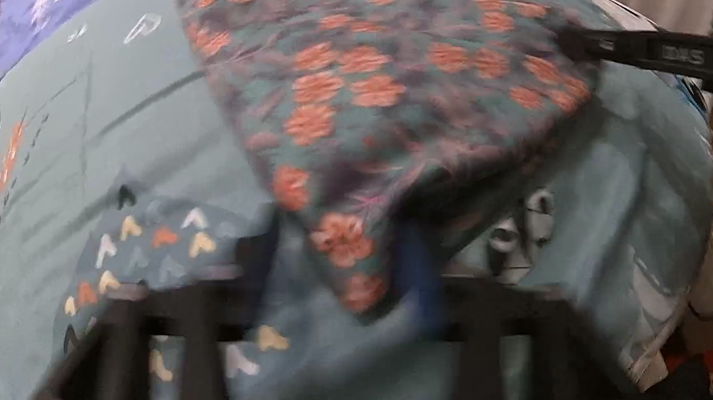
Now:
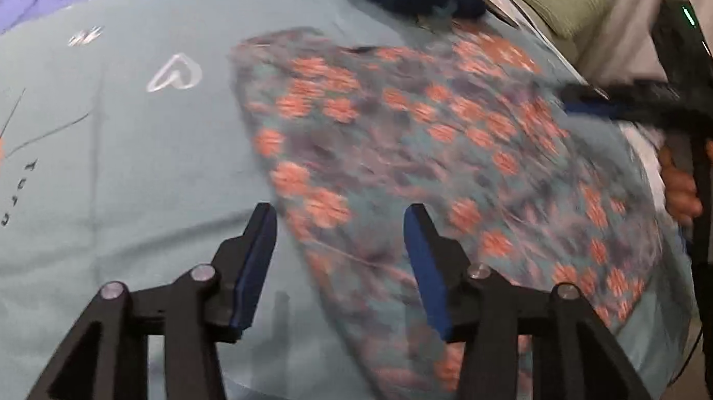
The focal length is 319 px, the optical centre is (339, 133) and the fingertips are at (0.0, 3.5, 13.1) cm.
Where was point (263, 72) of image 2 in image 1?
out of view
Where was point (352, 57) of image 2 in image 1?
out of view
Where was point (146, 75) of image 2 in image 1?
[123, 35]
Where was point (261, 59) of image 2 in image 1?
out of view
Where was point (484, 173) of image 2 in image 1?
[356, 6]
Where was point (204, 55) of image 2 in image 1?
[160, 7]
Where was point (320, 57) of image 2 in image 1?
out of view
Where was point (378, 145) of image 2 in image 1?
[269, 10]
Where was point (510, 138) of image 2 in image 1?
out of view
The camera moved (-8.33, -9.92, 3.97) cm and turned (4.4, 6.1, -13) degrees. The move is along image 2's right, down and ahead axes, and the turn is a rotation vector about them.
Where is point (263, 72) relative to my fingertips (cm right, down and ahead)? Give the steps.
In image 1: out of view, so can't triangulate
Estimated depth ≈ 21.7 cm
Right of the camera ≈ -5.3 cm
Down from the camera ≈ -4.3 cm
Offset = (right, down, depth) − fingertips = (-5.3, -4.3, 21.7) − (0.0, 3.5, 13.1) = (-5.3, -7.8, 8.6) cm
Between the fingers? no
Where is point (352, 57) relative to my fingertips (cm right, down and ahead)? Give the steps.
In image 1: out of view, so can't triangulate
Estimated depth ≈ 24.3 cm
Right of the camera = (x − centre x) × depth / focal length = (352 − 339) × 24.3 / 319 = 1.0 cm
Down from the camera = (y − centre y) × depth / focal length = (57 − 133) × 24.3 / 319 = -5.8 cm
Offset = (right, down, depth) − fingertips = (1.0, -5.8, 24.3) − (0.0, 3.5, 13.1) = (1.0, -9.3, 11.2) cm
Between the fingers? no
